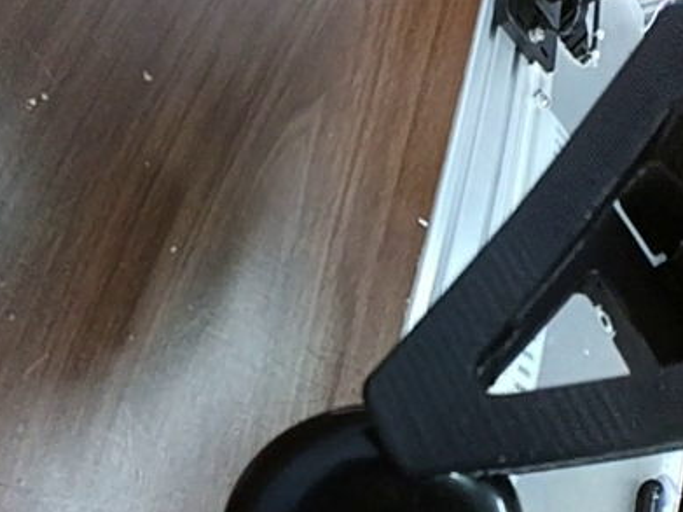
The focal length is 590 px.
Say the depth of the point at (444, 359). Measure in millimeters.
~78 millimeters
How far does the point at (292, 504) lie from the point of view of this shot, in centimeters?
~7.9 centimeters
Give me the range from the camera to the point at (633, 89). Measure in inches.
~2.9 inches
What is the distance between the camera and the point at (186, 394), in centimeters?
~19.4 centimeters
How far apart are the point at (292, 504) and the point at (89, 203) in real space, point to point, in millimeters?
~132 millimeters
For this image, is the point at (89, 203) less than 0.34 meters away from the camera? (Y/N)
Y
